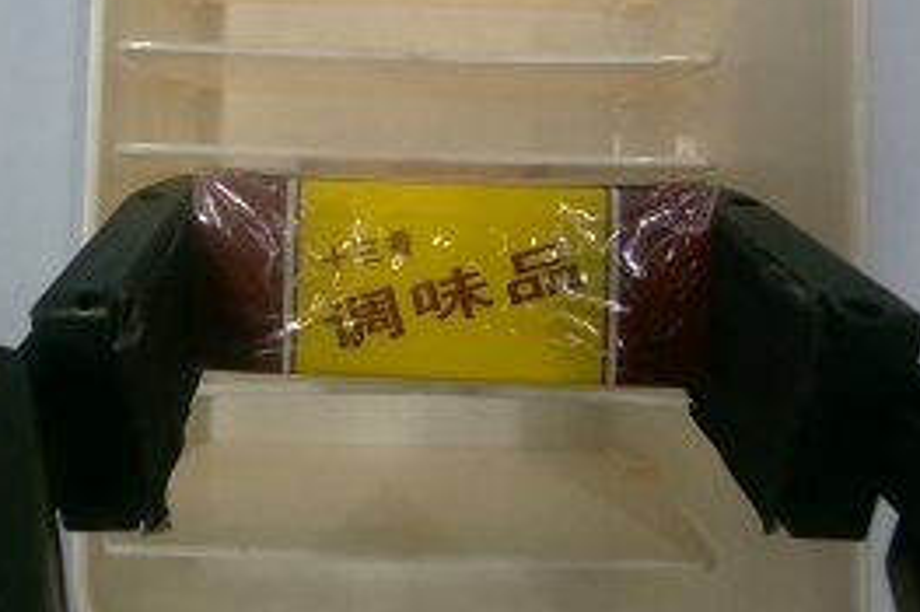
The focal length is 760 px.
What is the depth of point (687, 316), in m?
0.082
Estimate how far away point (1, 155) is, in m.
0.218
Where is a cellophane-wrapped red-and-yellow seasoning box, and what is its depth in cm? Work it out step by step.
Location: (372, 278)
Opposite edges: (202, 273), (709, 285)
Size in pixels = sqrt((709 - 202)^2 + (285 - 273)^2) = 507 px
True size ≈ 5.5 cm
Distance = focal length * true size / size in pixels = 760 * 5.5 / 507 = 8.2 cm
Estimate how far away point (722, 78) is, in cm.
15.5
